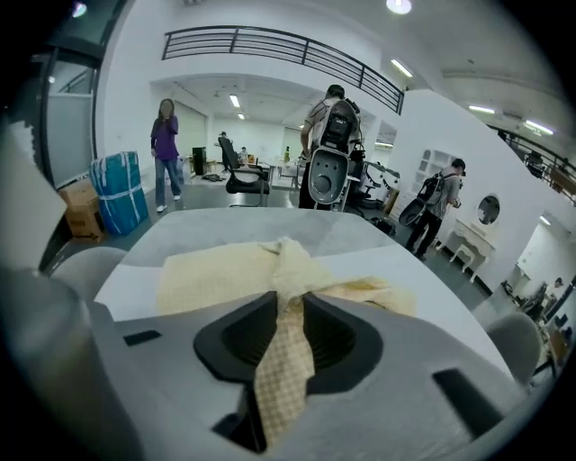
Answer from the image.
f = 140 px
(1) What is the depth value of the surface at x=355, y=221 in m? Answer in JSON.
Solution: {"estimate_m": 0.43}
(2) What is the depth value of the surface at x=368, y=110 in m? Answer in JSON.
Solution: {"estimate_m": 2.56}
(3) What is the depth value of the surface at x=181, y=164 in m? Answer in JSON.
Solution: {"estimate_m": 2.96}
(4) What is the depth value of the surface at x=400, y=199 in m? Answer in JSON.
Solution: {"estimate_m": 2.65}
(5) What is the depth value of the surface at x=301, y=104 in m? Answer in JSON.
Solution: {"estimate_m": 3.47}
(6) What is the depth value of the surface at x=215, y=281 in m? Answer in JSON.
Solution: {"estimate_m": 0.13}
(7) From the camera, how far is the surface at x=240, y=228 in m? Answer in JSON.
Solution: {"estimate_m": 0.30}
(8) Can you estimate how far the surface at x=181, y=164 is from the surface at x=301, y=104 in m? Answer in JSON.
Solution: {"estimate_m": 4.02}
